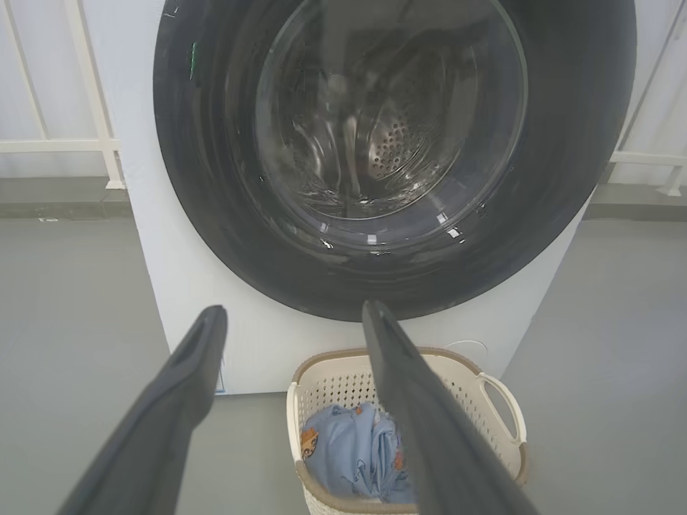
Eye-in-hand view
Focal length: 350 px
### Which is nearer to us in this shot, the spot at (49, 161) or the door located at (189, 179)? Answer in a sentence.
The spot at (49, 161) and the door located at (189, 179) differ in depth, and the closer of them is the door located at (189, 179).

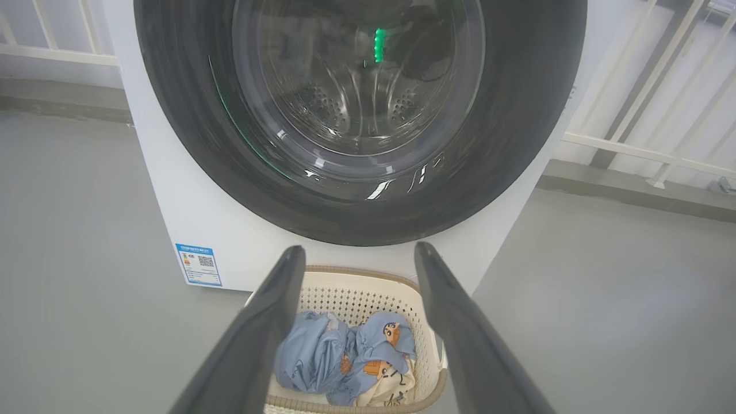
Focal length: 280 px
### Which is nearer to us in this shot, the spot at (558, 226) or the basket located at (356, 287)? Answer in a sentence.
The spot at (558, 226) and the basket located at (356, 287) differ in depth, and the closer of them is the basket located at (356, 287).

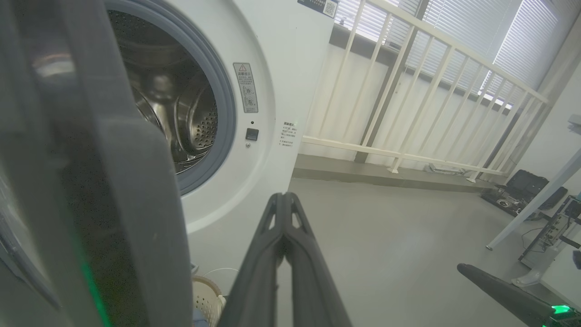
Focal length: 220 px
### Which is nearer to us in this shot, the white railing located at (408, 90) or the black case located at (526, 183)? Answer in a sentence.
The white railing located at (408, 90) and the black case located at (526, 183) differ in depth, and the closer of them is the white railing.

